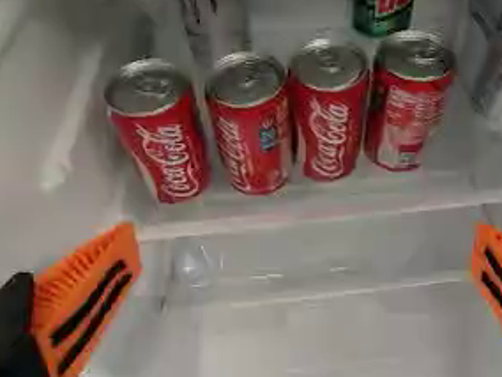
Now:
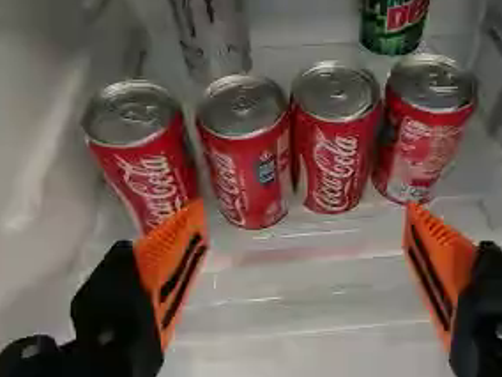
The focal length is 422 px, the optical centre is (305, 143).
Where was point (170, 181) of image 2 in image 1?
[183, 148]
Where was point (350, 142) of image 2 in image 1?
[342, 110]
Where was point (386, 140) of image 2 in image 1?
[375, 109]
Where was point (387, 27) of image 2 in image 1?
[378, 11]
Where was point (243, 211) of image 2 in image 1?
[247, 177]
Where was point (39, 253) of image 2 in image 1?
[69, 213]
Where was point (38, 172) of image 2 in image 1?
[66, 141]
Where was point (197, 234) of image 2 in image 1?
moved
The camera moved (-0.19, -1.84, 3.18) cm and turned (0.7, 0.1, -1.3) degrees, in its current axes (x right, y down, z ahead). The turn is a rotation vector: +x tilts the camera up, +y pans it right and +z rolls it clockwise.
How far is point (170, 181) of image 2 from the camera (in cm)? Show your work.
Same point in image 1: (183, 148)
Lens distortion: small
Corrected for the turn = (183, 148) rotated by (-0.7, -0.1, 1.3) degrees = (182, 150)
Disparity in y = 150 − 181 = -31 px
Pixels from centre = 150 − 143 = 7 px
Depth = (focal length × move down − pixels from centre × move ahead) / disparity = (422 × (-1.84) − 7 × 3.18) / (-31) = (-776.48 − 22.26) / (-31) = -798.74 / (-31) = 25.8 cm
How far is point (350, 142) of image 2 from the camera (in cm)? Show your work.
Same point in image 1: (342, 110)
Lens distortion: small
Corrected for the turn = (342, 110) rotated by (-0.7, -0.1, 1.3) degrees = (342, 116)
Disparity in y = 116 − 142 = -26 px
Pixels from centre = 116 − 143 = -27 px
Depth = (focal length × move down − pixels from centre × move ahead) / disparity = (422 × (-1.84) − (-27) × 3.18) / (-26) = (-776.48 − (-85.86)) / (-26) = -690.62 / (-26) = 26.6 cm
